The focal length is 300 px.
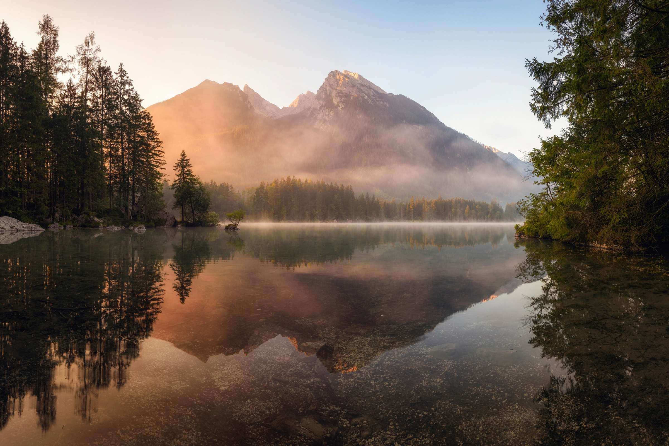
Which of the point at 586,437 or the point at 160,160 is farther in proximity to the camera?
the point at 160,160

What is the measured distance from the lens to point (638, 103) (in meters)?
10.7

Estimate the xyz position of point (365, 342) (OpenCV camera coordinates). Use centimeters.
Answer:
(54, 210, 525)

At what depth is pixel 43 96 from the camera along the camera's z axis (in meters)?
34.6

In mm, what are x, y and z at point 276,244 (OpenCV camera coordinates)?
(-4715, 1761, 24391)

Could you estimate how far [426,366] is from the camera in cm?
434

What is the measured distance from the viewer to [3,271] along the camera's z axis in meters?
10.3

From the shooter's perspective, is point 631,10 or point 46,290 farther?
point 631,10

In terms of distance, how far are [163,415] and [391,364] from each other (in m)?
2.94

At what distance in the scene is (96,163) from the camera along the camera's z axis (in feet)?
128

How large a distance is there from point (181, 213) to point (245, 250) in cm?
4660

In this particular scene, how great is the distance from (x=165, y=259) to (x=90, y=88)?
40.2 m

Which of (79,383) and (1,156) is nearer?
(79,383)

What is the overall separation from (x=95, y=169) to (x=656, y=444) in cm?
5031

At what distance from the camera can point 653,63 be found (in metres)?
10.1

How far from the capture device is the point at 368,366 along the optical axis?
4383 mm

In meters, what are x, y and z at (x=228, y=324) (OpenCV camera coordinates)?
(-2.14, 2.04, 6.05)

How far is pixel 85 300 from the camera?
7.19 metres

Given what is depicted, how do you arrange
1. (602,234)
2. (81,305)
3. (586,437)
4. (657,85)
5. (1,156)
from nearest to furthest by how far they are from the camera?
(586,437) < (81,305) < (657,85) < (602,234) < (1,156)

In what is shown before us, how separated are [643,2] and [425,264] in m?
11.6

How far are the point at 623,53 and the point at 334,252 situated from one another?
15137 millimetres

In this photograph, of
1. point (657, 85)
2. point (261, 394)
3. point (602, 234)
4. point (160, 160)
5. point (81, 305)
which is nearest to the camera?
point (261, 394)

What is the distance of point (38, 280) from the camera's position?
9.10 meters
